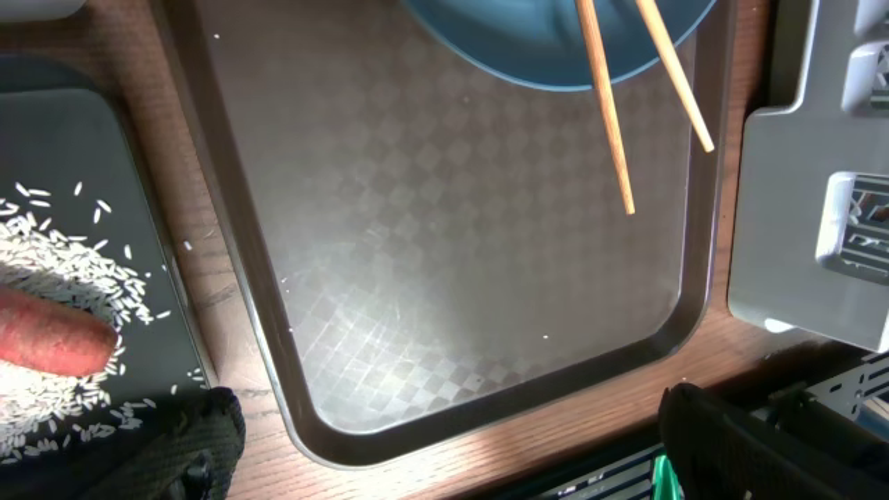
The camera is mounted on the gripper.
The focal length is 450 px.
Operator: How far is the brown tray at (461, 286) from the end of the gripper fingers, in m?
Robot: 0.177
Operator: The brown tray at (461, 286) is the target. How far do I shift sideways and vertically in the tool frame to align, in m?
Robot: 0.009 to the right and 0.067 down
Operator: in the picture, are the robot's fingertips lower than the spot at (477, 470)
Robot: no
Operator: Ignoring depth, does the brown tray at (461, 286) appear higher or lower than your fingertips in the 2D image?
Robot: higher
